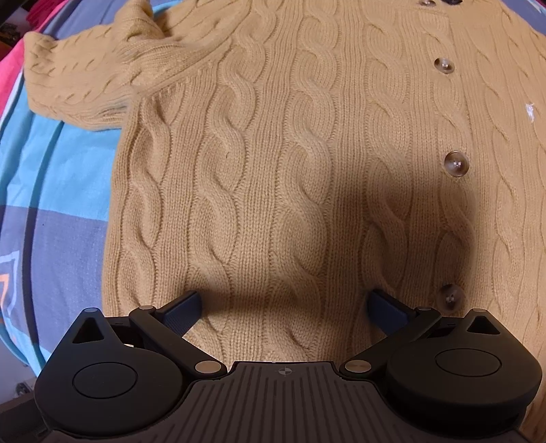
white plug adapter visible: no
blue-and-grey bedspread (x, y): (65, 191)
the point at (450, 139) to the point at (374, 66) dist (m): 0.081
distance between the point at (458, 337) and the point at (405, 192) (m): 0.102
